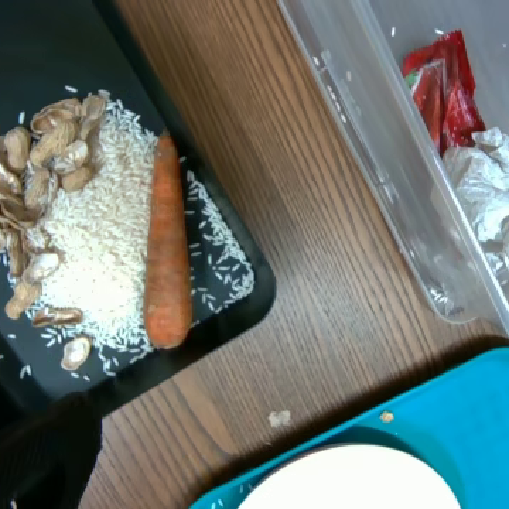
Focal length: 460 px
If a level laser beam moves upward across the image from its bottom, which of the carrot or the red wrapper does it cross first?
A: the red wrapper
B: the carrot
B
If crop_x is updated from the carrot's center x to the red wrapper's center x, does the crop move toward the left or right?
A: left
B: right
B
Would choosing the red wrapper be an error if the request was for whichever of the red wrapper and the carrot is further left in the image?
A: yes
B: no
A
